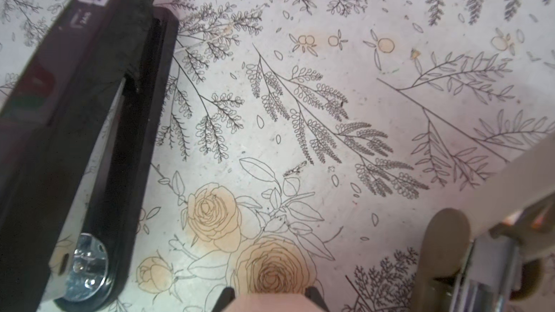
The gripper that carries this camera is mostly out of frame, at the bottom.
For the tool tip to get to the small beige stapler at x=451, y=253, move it seven centimetres right, two centimetres up and one centimetre forward.
